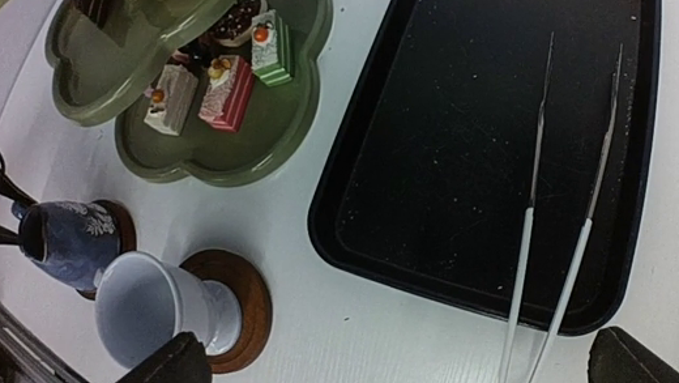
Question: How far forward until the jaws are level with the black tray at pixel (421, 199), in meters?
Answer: Approx. 0.230 meters.

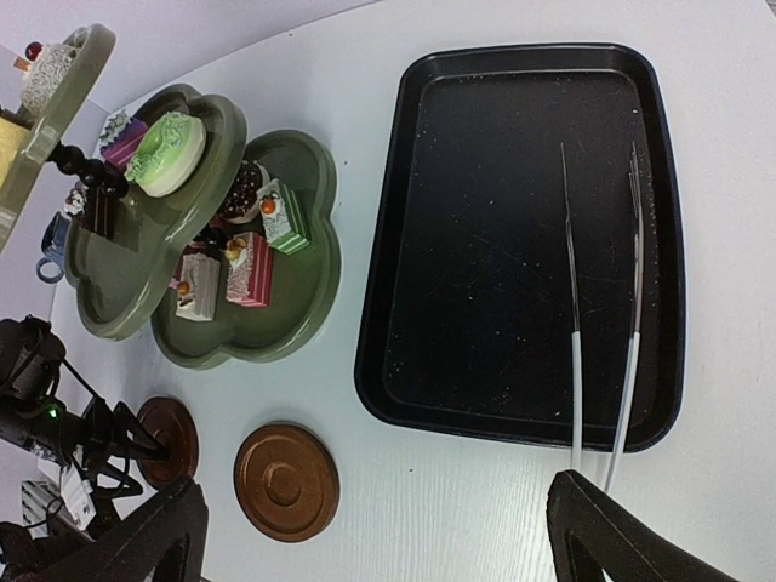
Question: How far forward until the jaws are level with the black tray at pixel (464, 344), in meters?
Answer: Approx. 0.201 meters.

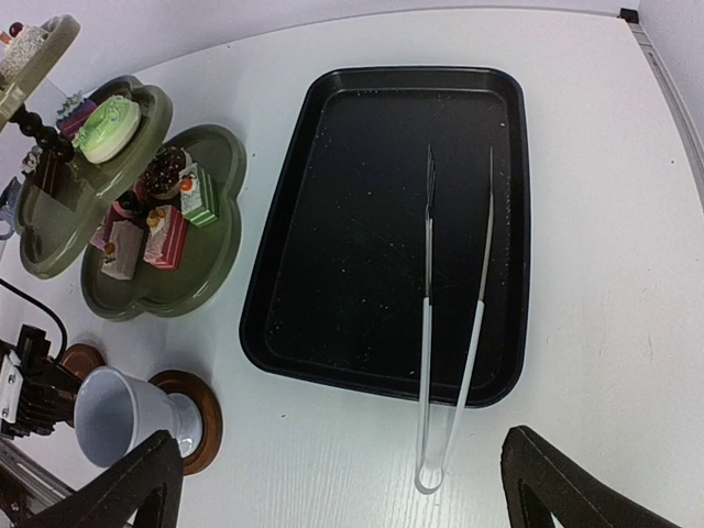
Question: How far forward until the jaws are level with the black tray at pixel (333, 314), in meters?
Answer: Approx. 0.221 meters.

